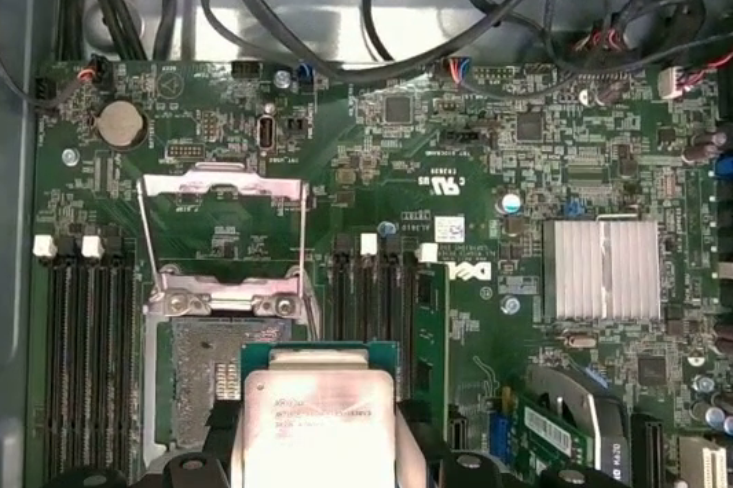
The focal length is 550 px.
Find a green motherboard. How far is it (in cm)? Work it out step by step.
Location: (432, 172)
Edges: (32, 278), (715, 248)
Size in pixels = √((715 - 32)² + (278 - 248)²) = 684 px
Real size ≈ 29.9 cm
Distance from the camera = focal length × real size / size in pixels = 550 × 29.9 / 684 = 24.0 cm
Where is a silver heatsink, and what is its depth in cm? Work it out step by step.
Location: (600, 261)
Edges: (545, 270), (659, 270)
Size in pixels = 659 - 545 = 114 px
Real size ≈ 4.6 cm
Distance from the camera = focal length × real size / size in pixels = 550 × 4.6 / 114 = 22.2 cm
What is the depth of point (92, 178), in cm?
24.3
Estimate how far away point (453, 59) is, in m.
0.225
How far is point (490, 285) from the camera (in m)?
0.237
